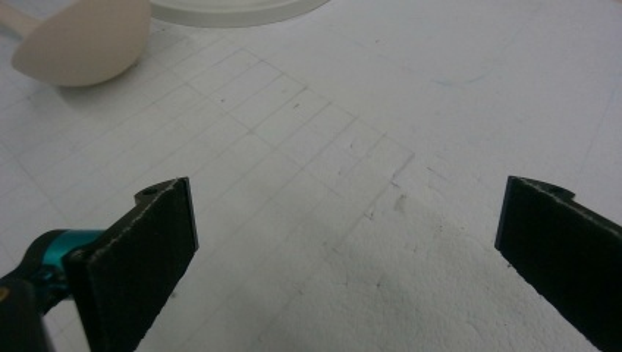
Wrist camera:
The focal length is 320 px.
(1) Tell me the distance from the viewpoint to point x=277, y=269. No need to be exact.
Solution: roughly 14 cm
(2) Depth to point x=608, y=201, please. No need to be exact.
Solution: roughly 16 cm
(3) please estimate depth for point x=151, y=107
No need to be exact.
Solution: roughly 19 cm
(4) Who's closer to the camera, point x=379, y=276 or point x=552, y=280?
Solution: point x=552, y=280
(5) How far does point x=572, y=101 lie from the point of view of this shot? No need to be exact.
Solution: roughly 20 cm
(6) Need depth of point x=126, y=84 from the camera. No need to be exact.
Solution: roughly 20 cm
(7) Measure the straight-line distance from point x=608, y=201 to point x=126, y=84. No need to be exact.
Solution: roughly 28 cm
